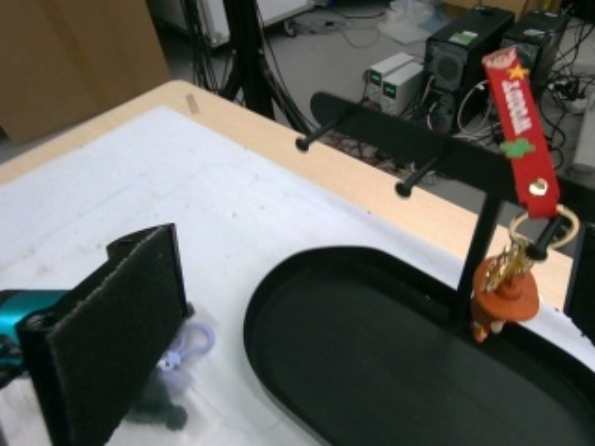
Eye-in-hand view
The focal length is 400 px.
Operator: Judging from the image, how far is the black rack at (x=439, y=153) from the red keychain at (x=517, y=121)?
[A] 39 mm
[B] 24 mm
[C] 14 mm
[D] 65 mm
Robot: [A]
Operator: Identify whichever of the spot at pixel (x=103, y=407) and the red keychain at (x=517, y=121) lies farther from the camera.
[A] the red keychain at (x=517, y=121)
[B] the spot at pixel (x=103, y=407)
Robot: [A]
Operator: Give an estimate of the distance between the spot at pixel (x=317, y=170) and the spot at pixel (x=326, y=140).
[A] 1068 mm
[B] 2136 mm
Robot: [A]
Operator: Please report the distance between the lens and the spot at pixel (x=317, y=170).
[A] 510 mm
[B] 1515 mm
[C] 880 mm
Robot: [A]
Operator: Give the depth of the black rack at (x=439, y=153) relative to the camera.
[A] 205 mm
[B] 144 mm
Robot: [A]
Operator: Need to know if the spot at pixel (x=304, y=348) is further from the camera than the spot at pixel (x=67, y=246).
[A] Yes
[B] No
Robot: [B]
